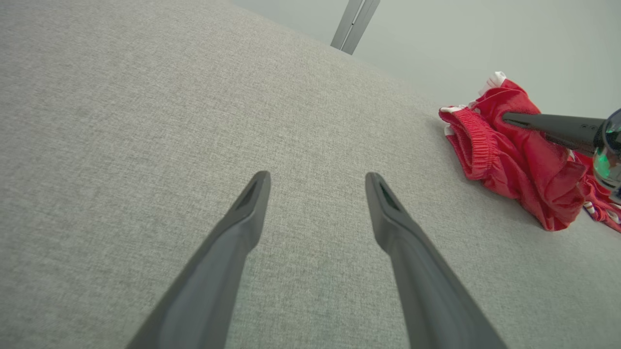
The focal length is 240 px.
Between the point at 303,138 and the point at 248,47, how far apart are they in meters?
0.149

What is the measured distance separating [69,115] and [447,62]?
2.768 ft

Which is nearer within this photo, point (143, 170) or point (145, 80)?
point (143, 170)

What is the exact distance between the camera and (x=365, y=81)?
334 millimetres

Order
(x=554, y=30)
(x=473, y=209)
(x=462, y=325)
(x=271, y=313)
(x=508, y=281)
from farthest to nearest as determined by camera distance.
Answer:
(x=554, y=30), (x=473, y=209), (x=508, y=281), (x=271, y=313), (x=462, y=325)

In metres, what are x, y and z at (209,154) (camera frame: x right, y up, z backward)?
(-0.071, 0.008, -0.166)

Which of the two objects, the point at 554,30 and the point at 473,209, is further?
the point at 554,30

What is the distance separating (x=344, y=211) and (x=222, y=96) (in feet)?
0.468

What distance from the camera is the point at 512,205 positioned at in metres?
0.269

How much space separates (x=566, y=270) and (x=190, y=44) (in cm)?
46.8

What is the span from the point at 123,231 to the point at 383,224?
13.3cm

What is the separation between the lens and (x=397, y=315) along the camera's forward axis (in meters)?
0.151

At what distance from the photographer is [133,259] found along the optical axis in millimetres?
119

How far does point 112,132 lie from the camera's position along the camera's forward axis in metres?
0.150

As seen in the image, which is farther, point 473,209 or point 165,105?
point 473,209

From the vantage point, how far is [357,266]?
159 millimetres

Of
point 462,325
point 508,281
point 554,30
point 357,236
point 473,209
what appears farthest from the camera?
point 554,30

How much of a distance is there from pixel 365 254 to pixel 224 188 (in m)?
0.107

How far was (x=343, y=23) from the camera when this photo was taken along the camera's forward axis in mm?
656

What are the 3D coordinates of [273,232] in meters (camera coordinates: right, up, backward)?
(-0.023, -0.043, -0.152)

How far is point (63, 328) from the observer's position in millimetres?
96

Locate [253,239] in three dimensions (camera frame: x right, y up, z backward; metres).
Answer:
(-0.020, -0.026, -0.083)

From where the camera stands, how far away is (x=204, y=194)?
0.149 m
